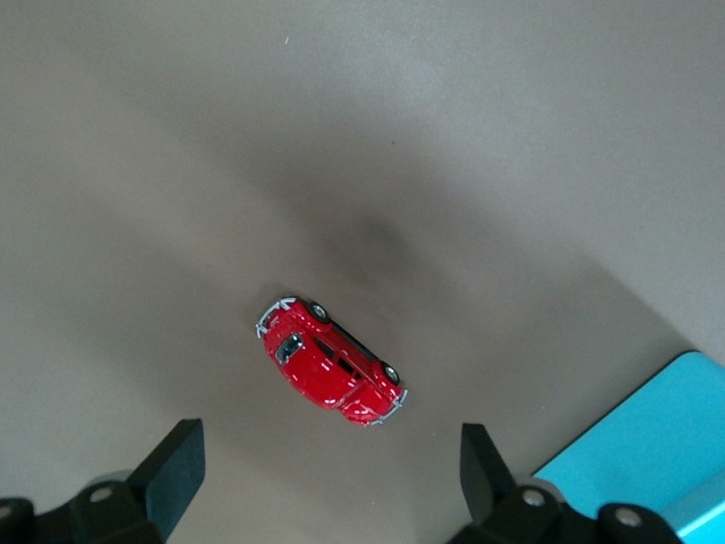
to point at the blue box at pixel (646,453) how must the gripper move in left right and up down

19.0 centimetres to the right, 6.7 centimetres down

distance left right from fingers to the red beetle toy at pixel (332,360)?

0.9 centimetres to the left

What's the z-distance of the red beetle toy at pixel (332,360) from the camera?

Around 28.4 centimetres

